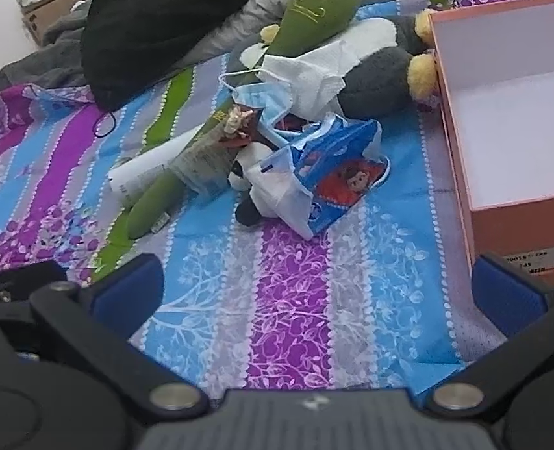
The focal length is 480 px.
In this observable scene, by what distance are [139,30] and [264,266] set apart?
0.522 metres

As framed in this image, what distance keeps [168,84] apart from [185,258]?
0.419 metres

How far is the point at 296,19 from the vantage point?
58.8cm

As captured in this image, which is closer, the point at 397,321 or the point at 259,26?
the point at 397,321

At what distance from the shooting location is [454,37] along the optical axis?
1.794 ft

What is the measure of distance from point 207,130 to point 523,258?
0.412 metres

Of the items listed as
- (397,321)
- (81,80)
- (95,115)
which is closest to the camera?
(397,321)

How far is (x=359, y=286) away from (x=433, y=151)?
7.88 inches

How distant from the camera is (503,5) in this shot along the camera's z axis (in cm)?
50.5

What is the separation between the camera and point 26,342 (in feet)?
0.276

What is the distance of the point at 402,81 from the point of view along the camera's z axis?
0.528m

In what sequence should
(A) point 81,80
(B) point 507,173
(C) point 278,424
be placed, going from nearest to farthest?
(C) point 278,424, (B) point 507,173, (A) point 81,80

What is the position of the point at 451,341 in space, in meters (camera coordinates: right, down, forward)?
(0.144, 0.103, 0.383)

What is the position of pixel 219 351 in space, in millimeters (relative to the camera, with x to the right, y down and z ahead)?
(-57, 124, 456)

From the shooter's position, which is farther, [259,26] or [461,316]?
[259,26]

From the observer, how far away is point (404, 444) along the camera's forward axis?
0.051m

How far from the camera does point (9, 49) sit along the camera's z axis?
5.629 feet

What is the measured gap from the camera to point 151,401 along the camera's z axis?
0.060m

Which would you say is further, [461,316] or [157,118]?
[157,118]

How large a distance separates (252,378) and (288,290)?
10.0 cm

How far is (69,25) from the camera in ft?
3.814

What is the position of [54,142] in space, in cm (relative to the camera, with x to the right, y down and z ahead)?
(-42.7, -14.2, 84.2)

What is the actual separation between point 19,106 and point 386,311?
2.999ft
